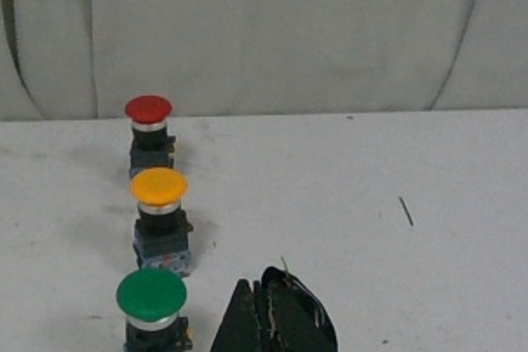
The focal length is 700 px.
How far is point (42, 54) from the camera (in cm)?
64.2
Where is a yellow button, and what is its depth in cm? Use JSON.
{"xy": [161, 185], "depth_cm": 45.6}
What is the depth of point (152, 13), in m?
0.61
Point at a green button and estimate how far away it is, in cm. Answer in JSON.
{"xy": [152, 293], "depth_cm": 39.0}
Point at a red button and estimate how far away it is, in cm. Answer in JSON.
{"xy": [148, 110], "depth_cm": 55.2}
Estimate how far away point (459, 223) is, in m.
0.54
